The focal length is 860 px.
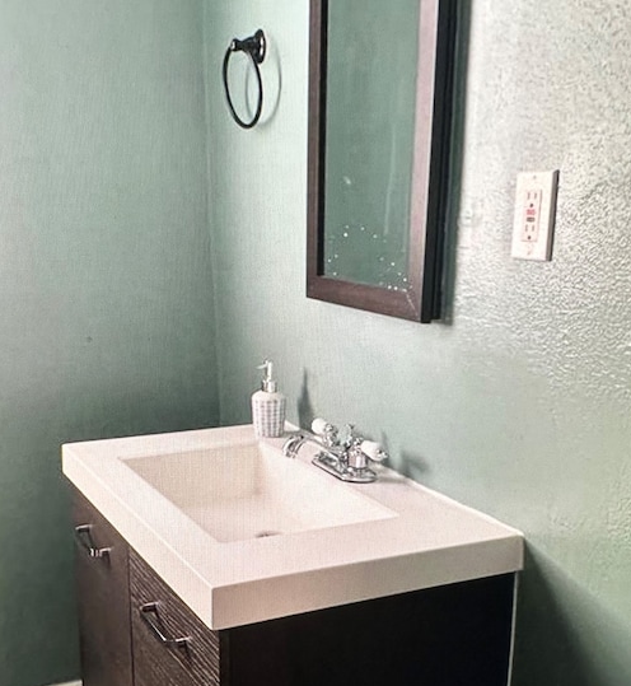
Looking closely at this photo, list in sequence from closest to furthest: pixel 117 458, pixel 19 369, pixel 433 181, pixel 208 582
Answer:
1. pixel 208 582
2. pixel 433 181
3. pixel 117 458
4. pixel 19 369

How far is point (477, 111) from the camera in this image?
1255 mm

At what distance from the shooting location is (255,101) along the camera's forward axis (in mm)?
1868

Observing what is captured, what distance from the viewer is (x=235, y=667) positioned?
1101 millimetres

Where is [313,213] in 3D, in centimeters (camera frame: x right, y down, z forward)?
(0, -25, 164)

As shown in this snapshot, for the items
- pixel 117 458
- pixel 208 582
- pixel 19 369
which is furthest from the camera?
pixel 19 369

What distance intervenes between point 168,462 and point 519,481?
73cm

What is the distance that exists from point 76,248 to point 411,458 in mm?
969

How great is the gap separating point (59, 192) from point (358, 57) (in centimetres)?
80

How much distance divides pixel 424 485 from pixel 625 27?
0.77 meters

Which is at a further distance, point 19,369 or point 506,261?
point 19,369

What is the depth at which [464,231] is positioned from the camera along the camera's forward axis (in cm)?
130

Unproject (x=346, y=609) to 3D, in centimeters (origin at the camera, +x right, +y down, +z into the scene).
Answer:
(4, 35, 115)

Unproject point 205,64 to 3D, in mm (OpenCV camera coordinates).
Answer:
(-257, -652, 2009)

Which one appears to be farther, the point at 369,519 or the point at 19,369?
the point at 19,369

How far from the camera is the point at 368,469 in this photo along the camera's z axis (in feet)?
4.92

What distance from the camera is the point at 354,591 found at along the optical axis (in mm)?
1140

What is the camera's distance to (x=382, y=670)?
3.91ft

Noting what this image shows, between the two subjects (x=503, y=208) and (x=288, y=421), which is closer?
(x=503, y=208)

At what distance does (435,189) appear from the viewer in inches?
52.1

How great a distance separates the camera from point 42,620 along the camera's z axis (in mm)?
2135

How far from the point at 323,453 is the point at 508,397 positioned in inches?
17.5

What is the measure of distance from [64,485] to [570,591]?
1322 millimetres
